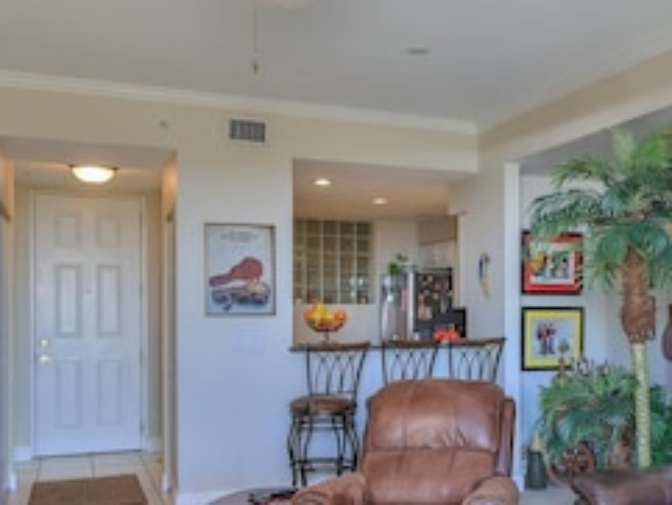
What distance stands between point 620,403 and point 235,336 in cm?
266

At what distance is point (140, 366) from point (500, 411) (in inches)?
206

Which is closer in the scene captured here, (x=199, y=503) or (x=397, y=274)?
(x=199, y=503)

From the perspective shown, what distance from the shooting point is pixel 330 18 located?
4256mm

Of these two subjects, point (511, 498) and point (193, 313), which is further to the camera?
point (193, 313)

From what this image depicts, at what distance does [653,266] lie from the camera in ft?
12.5

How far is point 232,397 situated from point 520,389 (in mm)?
2089

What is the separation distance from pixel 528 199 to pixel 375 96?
143 cm

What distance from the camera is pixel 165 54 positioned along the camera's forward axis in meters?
4.97

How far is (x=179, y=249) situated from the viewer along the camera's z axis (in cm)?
579

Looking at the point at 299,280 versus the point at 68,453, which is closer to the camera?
the point at 68,453

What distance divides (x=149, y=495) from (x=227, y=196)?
2.28 m

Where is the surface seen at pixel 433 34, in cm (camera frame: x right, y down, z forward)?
(54, -114, 444)

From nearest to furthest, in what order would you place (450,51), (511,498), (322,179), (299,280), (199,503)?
1. (511,498)
2. (450,51)
3. (199,503)
4. (322,179)
5. (299,280)

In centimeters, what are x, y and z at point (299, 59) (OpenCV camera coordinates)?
(-17, -110, 500)

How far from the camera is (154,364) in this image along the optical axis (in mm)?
8228

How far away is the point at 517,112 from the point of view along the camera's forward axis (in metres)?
5.86

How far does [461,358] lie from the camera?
20.0ft

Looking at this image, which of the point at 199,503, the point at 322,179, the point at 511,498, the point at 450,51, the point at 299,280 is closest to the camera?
the point at 511,498

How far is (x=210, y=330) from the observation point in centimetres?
581

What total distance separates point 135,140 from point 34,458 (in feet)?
12.0

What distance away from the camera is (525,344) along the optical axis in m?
6.06

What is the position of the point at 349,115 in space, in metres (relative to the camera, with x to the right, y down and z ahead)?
(0.14, -0.98, 6.14)
